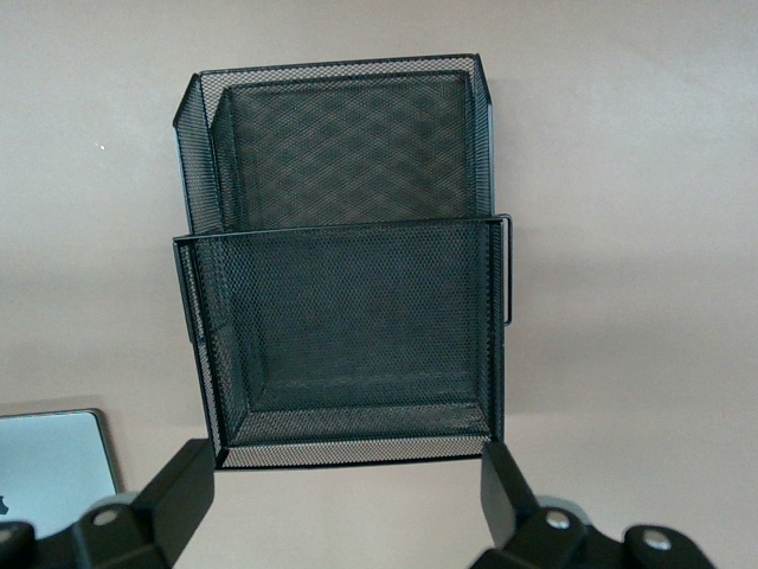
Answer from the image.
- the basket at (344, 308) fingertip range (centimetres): 34
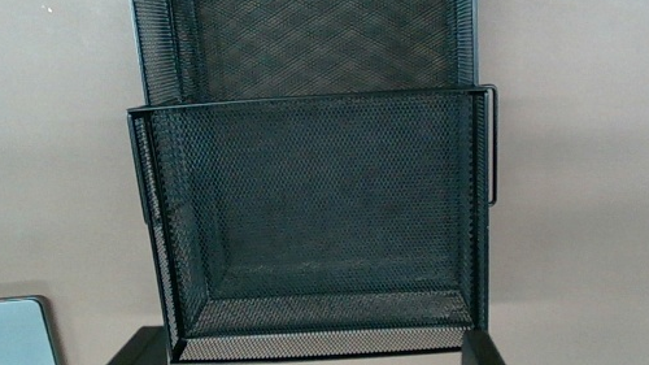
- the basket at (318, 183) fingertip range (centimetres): 34
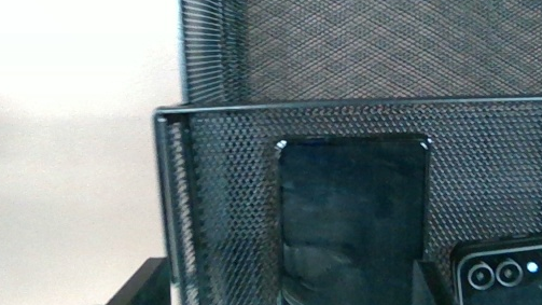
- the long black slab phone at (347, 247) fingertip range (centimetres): 4
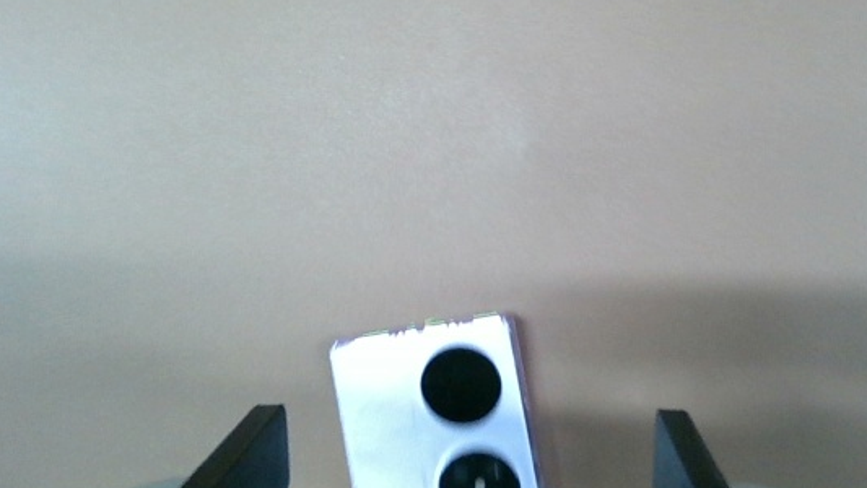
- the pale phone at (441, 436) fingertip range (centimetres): 8
